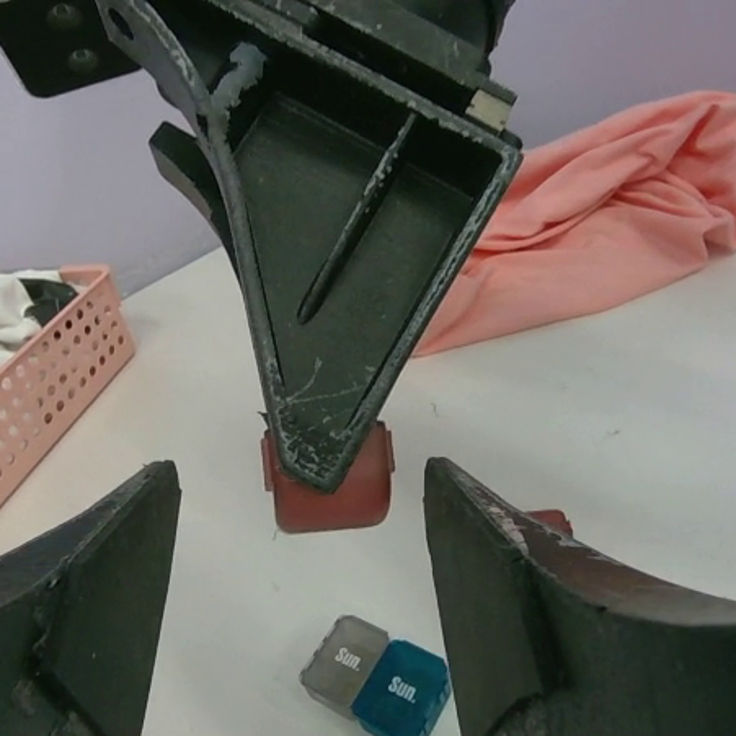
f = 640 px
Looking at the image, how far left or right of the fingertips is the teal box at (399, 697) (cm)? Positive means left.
-3.9
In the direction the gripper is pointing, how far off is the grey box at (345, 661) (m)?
0.006
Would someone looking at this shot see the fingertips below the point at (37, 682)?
no
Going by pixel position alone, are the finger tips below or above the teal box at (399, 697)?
above
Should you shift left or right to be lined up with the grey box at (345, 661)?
right
